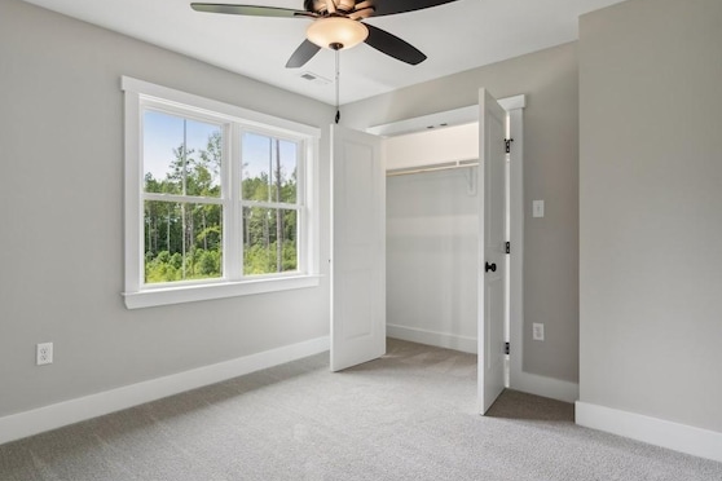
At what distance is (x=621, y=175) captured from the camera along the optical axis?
2.61 m

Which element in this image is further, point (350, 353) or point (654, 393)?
point (350, 353)

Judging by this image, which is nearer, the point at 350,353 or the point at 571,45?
the point at 571,45

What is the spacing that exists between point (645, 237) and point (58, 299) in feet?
11.5

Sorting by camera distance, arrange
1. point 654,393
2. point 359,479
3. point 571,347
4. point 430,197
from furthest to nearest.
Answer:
point 430,197, point 571,347, point 654,393, point 359,479

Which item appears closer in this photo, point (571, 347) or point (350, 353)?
point (571, 347)

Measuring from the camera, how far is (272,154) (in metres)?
4.07

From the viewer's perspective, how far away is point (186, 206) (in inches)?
133

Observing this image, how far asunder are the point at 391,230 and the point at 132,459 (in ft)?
11.3

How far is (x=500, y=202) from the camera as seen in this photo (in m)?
3.18

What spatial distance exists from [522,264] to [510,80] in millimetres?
1442

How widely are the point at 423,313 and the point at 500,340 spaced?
155 centimetres

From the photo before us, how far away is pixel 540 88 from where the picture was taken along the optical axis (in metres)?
3.28

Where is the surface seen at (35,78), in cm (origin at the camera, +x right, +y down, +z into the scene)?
(-193, -96, 253)

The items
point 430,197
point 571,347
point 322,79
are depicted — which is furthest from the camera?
point 430,197

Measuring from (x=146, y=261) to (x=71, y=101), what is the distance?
1.15 metres

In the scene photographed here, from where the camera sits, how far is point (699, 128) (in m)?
2.38

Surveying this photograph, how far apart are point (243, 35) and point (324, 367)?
270 centimetres

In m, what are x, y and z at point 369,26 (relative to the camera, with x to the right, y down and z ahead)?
(0.04, -1.10, 2.23)

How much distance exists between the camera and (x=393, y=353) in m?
4.29

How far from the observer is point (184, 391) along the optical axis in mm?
3203

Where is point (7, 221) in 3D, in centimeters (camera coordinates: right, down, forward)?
(-202, -11, 242)

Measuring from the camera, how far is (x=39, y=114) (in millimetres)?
2545
